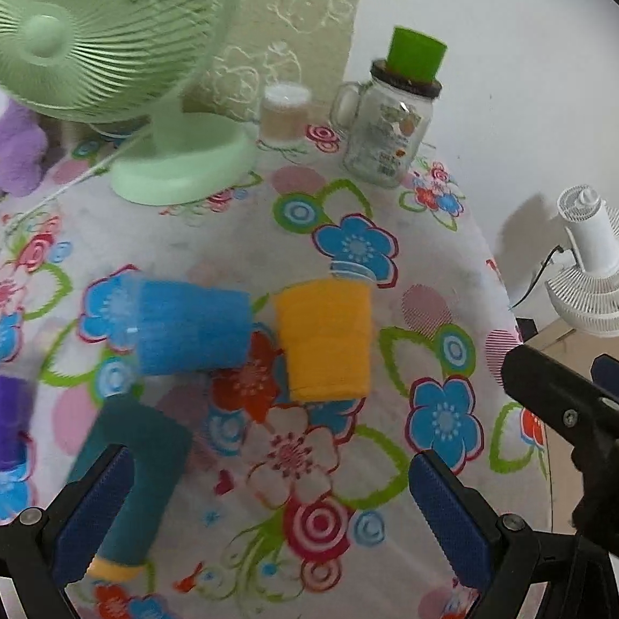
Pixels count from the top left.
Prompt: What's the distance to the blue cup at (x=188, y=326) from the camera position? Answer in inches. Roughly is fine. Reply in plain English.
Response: From the viewpoint of this photo, the blue cup at (x=188, y=326) is 8 in away.

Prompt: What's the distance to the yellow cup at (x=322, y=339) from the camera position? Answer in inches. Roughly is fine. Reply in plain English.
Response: From the viewpoint of this photo, the yellow cup at (x=322, y=339) is 8 in away.

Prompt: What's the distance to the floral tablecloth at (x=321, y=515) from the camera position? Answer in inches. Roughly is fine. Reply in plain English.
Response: From the viewpoint of this photo, the floral tablecloth at (x=321, y=515) is 8 in away.

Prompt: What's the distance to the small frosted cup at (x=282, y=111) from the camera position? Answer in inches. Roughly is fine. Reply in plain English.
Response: From the viewpoint of this photo, the small frosted cup at (x=282, y=111) is 12 in away.

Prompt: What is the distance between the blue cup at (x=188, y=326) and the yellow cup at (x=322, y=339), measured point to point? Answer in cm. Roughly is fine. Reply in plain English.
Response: Between the blue cup at (x=188, y=326) and the yellow cup at (x=322, y=339), the distance is 8 cm.

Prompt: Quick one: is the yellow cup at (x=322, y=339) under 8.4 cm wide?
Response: Yes

